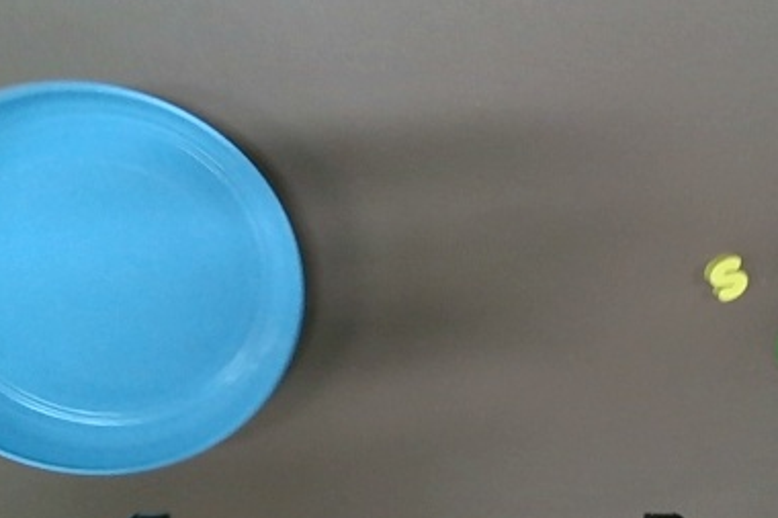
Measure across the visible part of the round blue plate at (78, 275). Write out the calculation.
Actual size ≈ 19.7 cm
Edge pixels: (80, 82), (80, 473)
Size in the image = 473 − 82 = 391 px
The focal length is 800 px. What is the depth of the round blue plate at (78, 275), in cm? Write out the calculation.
Distance from the camera = focal length × actual size / size in the image = 800 × 19.7 / 391 = 40.3 cm
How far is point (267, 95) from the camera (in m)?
0.389
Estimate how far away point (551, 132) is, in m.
0.416
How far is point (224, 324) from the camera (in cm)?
40.8
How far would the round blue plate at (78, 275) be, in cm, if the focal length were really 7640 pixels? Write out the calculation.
Distance from the camera = focal length × actual size / size in the image = 7640 × 19.7 / 391 = 384.9 cm
